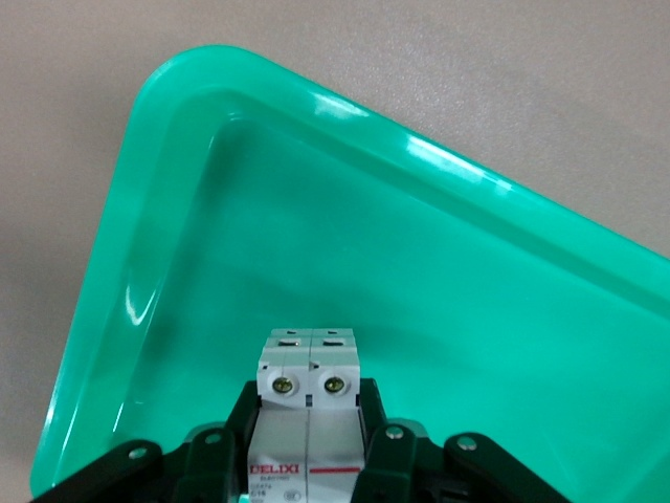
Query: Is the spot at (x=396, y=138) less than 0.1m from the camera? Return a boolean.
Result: false
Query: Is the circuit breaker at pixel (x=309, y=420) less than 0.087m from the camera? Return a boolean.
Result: false
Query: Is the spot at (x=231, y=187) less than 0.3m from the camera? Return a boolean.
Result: true
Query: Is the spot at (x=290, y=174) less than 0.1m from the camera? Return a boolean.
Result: false
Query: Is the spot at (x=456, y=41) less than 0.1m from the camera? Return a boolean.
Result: false
